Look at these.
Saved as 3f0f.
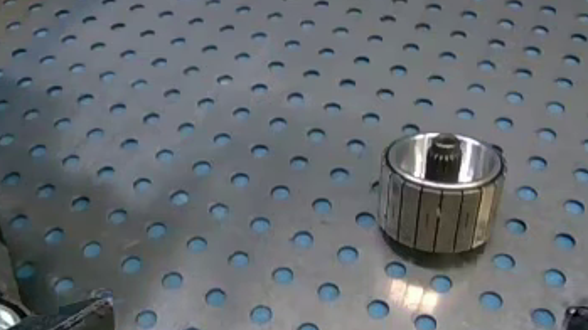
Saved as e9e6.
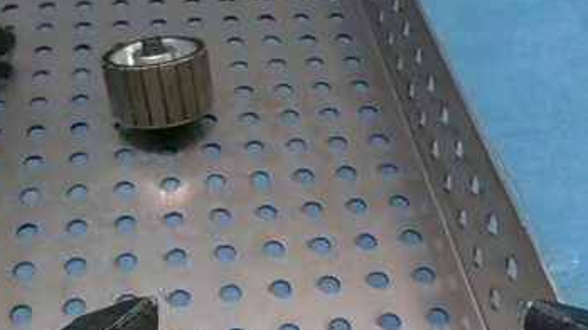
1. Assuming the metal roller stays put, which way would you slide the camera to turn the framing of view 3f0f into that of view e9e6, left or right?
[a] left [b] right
[b]
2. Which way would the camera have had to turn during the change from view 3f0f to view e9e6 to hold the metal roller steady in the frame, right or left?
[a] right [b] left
[b]
